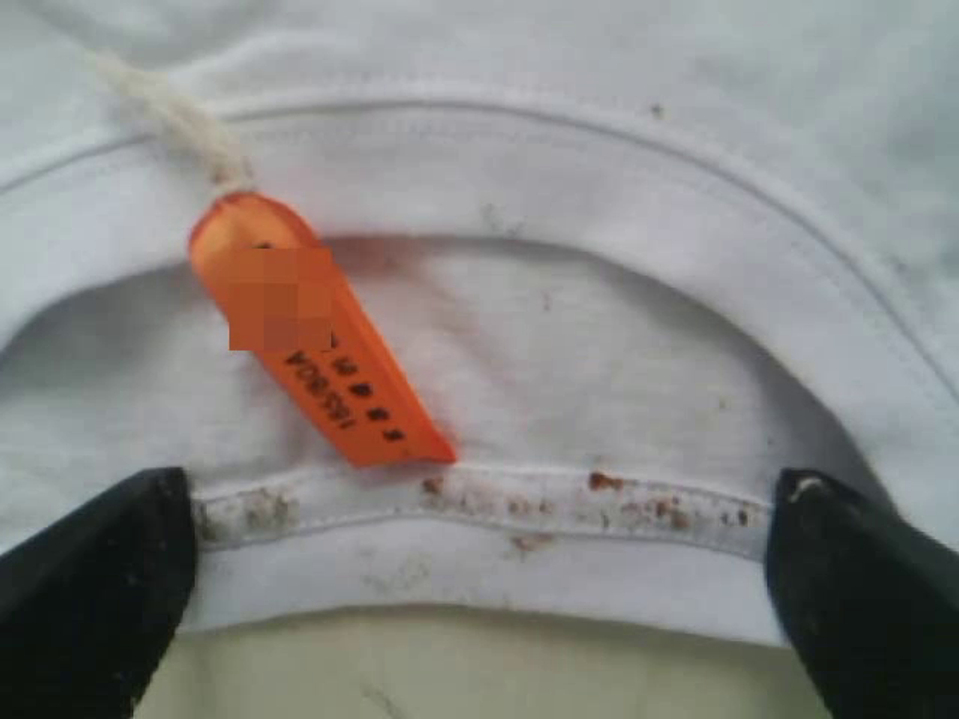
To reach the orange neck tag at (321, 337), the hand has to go left.
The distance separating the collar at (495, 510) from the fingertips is 4 millimetres.
